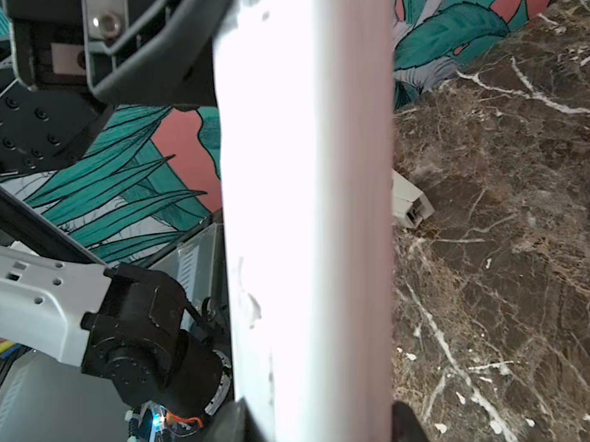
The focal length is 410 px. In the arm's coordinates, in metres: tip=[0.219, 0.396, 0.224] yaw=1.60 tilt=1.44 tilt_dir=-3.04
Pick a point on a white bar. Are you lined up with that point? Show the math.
White bar: at (309, 189)
Going straight down, the gripper lands: below the picture
Error right in the picture ≈ 0.031 m
Error up in the picture ≈ 0.002 m
Picture right, in the arm's axes = (cos(yaw), sin(yaw)) = (cos(1.60), sin(1.60)) = (-0.029, 1.000)
Picture up, in the arm's axes = (-sin(yaw), cos(yaw)) = (-1.000, -0.029)
Move = error right × picture right + error up × picture up = 0.031 × (-0.029, 1.000) + 0.002 × (-1.000, -0.029) = (-0.003, 0.031) m
New position = tip + move = (0.219, 0.396) + (-0.003, 0.031) = (0.216, 0.427) m
Distance to move = √((-0.003)² + 0.031²) = 0.031 m
Lined up (within 0.02 m)? 0.031 ≥ 0.02, so no
